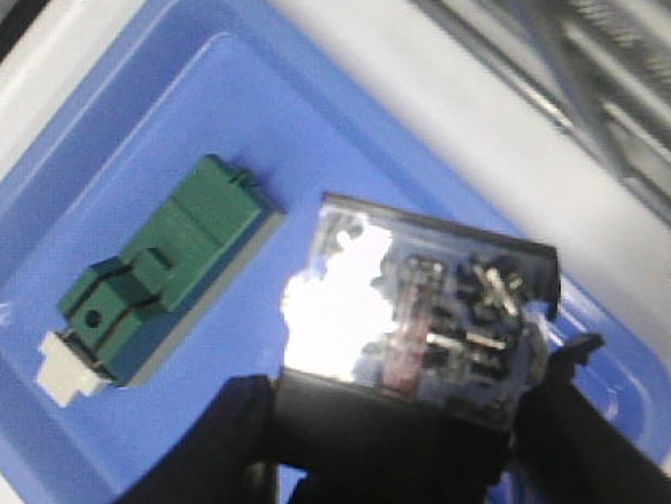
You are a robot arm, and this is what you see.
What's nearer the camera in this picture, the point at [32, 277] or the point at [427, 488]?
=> point at [427, 488]
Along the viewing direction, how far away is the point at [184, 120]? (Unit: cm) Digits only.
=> 39.9
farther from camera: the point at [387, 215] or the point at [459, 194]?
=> point at [459, 194]
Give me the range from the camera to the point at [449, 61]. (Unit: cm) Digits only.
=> 35.4
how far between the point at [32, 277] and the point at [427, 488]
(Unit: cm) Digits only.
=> 35.8
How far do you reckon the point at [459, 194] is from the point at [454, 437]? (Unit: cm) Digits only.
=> 23.9
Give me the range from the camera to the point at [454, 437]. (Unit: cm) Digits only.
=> 10.2
